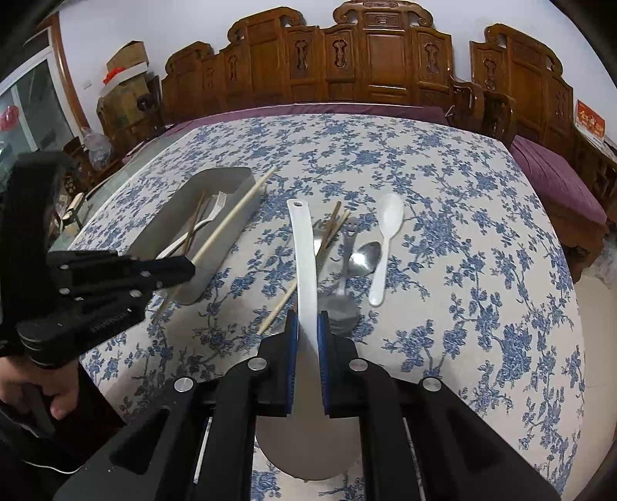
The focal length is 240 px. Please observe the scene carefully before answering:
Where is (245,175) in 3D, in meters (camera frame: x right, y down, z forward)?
(-0.093, -0.127, 0.332)

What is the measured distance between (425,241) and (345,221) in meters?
0.10

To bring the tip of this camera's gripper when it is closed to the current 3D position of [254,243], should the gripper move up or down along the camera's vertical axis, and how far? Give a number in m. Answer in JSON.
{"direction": "up", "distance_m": 0.057}

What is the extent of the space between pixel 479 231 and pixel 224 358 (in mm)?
344

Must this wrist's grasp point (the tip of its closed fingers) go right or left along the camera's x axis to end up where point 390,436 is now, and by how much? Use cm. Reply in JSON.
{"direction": "right", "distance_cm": 2.0}

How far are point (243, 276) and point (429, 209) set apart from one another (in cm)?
26.2

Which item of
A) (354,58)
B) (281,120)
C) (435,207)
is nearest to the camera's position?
(435,207)

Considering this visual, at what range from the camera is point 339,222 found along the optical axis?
298 millimetres

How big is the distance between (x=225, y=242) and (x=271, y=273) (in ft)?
0.25

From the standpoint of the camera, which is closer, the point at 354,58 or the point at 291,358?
the point at 291,358

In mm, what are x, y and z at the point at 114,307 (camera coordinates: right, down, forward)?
(-104, 25, 95)

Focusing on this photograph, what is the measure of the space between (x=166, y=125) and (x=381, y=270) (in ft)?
7.25

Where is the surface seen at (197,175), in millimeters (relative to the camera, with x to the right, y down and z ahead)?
(-184, -141, 350)

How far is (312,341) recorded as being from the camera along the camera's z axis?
114 millimetres

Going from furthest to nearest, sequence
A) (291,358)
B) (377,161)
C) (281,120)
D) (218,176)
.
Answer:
(281,120)
(377,161)
(218,176)
(291,358)

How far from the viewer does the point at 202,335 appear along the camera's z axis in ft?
0.74

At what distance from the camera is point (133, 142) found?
4.354 ft

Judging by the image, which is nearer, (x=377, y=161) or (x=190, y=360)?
(x=190, y=360)

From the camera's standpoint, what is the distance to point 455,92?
2.170 feet

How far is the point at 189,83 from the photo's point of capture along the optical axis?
126.4 centimetres

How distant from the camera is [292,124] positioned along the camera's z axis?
57.8 centimetres

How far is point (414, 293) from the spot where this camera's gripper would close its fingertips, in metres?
0.14

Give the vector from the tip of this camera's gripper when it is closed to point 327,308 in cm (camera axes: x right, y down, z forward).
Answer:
(1.7, 0.9, 8.7)

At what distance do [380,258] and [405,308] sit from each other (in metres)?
0.06

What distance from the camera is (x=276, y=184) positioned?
15.00 inches

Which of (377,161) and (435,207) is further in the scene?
(377,161)

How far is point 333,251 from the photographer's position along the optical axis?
0.892ft
